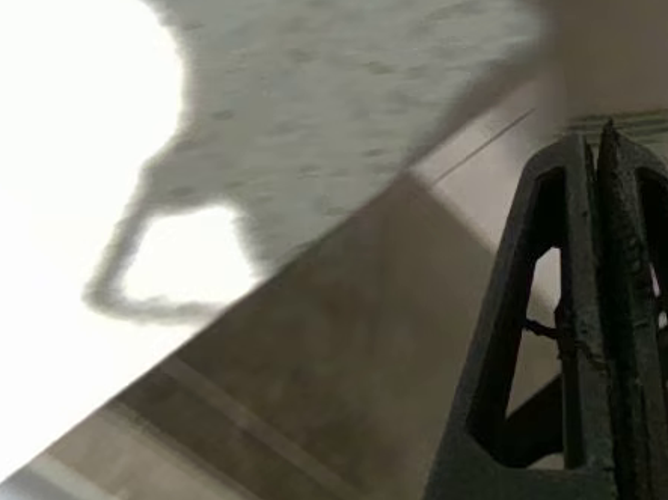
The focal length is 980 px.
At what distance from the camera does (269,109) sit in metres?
0.205

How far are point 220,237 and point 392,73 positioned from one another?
52 mm

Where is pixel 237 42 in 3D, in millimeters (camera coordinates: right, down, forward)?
(-18, -41, 200)

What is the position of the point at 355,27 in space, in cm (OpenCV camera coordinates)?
(0.5, -4.4, 19.6)

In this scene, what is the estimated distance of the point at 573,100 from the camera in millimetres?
193

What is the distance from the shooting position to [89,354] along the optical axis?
0.241 meters

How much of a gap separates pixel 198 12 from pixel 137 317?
0.237 feet

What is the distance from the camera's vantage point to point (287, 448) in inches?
28.05

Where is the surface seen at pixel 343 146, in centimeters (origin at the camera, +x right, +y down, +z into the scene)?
(0.3, -2.2, 20.7)

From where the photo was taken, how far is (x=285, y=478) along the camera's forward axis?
2.269 ft

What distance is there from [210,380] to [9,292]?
474 millimetres

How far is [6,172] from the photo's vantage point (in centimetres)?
21.5

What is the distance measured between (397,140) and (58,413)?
0.110m

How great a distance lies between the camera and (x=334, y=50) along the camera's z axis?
0.198m

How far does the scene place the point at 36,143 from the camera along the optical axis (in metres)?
0.211

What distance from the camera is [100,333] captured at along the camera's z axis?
0.776ft
